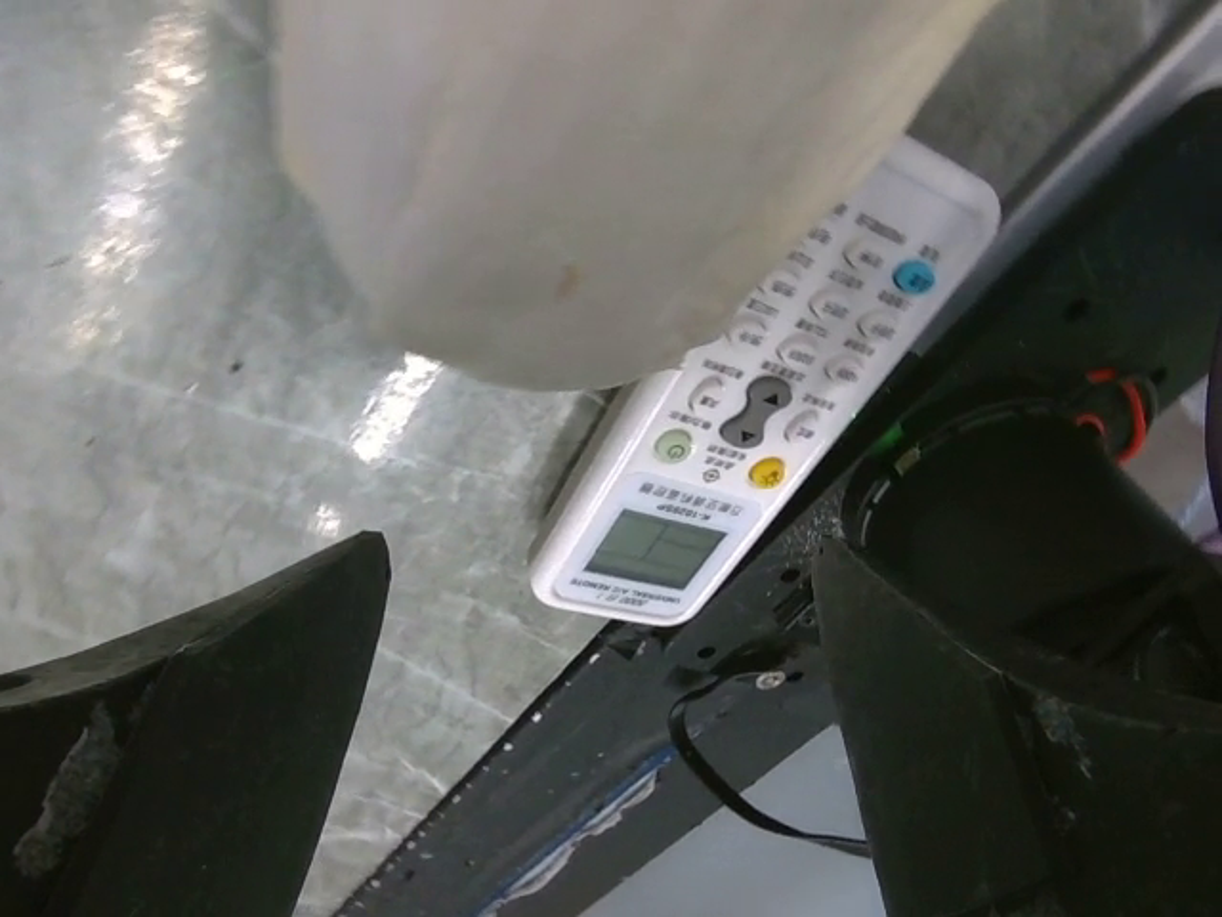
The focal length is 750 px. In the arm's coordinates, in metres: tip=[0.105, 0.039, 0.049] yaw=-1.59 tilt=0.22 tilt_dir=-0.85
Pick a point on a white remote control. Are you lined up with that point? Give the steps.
White remote control: at (701, 449)
Where the gripper would land: (583, 462)
Offset right in the image ≈ 0.025 m
Offset up in the image ≈ 0.003 m
Image right, in the arm's axes = (cos(yaw), sin(yaw)) = (cos(-1.59), sin(-1.59)) = (-0.019, -1.000)
Image up, in the arm's axes = (-sin(yaw), cos(yaw)) = (1.000, -0.019)
Move = offset right * image right + offset up * image up = 0.025 * (-0.019, -1.000) + 0.003 * (1.000, -0.019) = (0.003, -0.025) m
Target = tip + move = (0.105, 0.039) + (0.003, -0.025) = (0.108, 0.014) m
Distance to move = sqrt(0.003^2 + (-0.025)^2) = 0.025 m
Lined up (within 0.02 m)? 0.025 >= 0.02, so no
